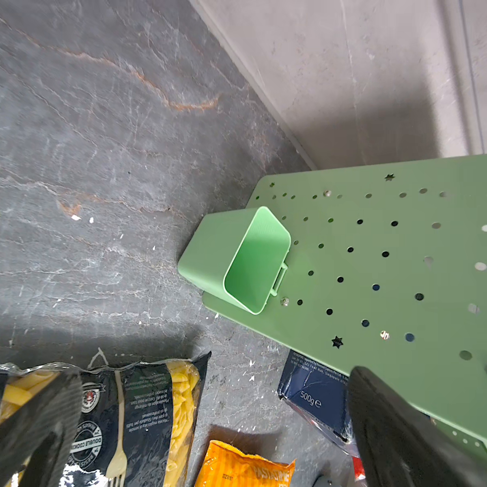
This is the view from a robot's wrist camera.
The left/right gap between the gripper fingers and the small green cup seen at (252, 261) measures 1.8 in to the right.
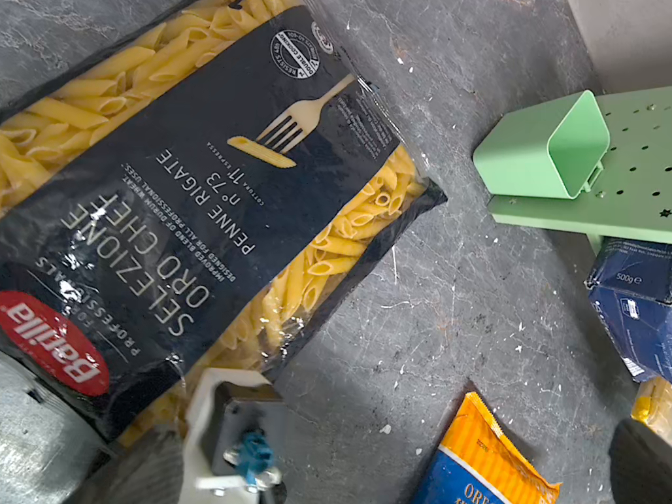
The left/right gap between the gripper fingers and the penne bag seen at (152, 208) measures 4.8 in to the left.
